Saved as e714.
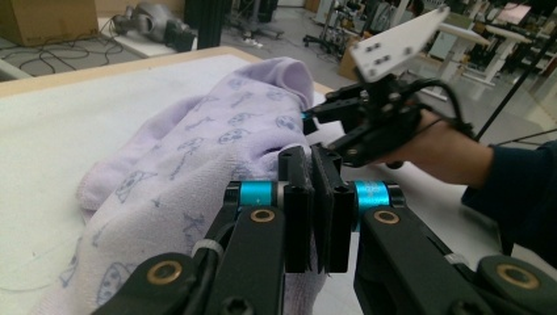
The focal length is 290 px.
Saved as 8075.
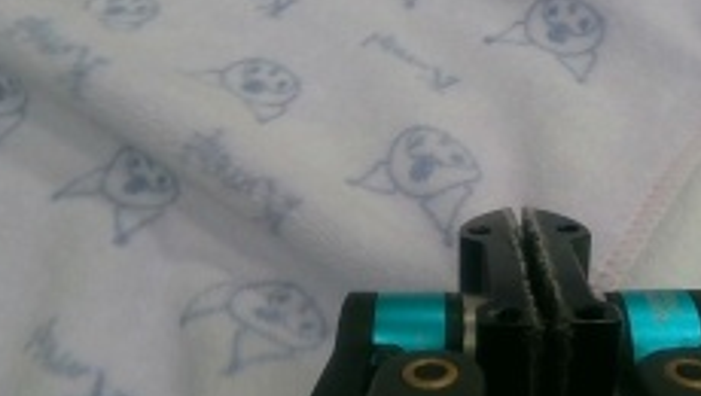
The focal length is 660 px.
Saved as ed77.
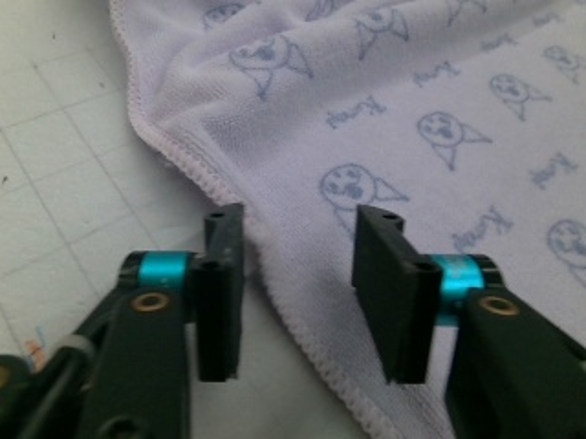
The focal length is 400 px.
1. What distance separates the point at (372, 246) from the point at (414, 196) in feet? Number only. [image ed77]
0.2
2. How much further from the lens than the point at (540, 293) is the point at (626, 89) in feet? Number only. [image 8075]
0.2
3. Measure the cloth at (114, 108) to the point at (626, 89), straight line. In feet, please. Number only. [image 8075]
0.4
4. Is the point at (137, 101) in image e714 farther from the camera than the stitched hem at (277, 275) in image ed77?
Yes.
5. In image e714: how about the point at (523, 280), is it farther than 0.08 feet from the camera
Yes.
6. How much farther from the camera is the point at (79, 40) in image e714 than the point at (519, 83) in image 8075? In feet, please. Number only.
6.1
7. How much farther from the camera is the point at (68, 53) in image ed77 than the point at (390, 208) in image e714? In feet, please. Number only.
0.2
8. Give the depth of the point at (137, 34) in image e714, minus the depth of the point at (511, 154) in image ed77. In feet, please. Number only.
6.8
